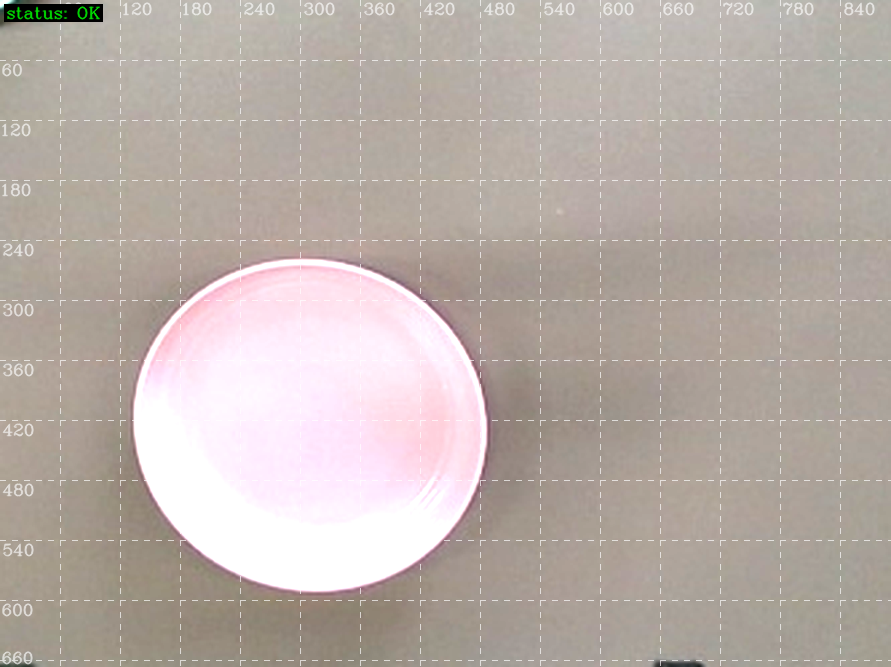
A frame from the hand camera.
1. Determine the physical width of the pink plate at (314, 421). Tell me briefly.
The pink plate at (314, 421) measures 19.8 cm across.
